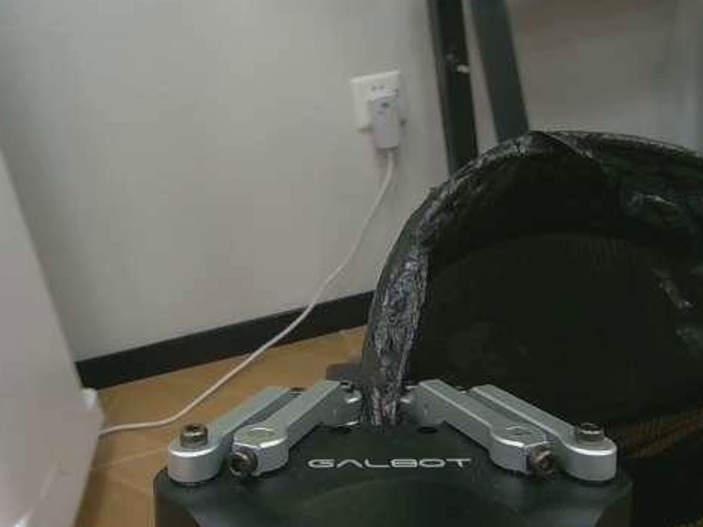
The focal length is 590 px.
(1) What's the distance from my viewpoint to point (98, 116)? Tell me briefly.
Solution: Close to 90.1cm.
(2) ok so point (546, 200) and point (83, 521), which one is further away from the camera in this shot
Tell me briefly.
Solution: Point (83, 521).
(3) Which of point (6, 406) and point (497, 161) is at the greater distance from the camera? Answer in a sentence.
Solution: Point (6, 406) lies farther out.
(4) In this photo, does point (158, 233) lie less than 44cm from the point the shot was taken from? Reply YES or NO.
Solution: NO
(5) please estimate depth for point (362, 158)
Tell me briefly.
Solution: Close to 100.7cm.
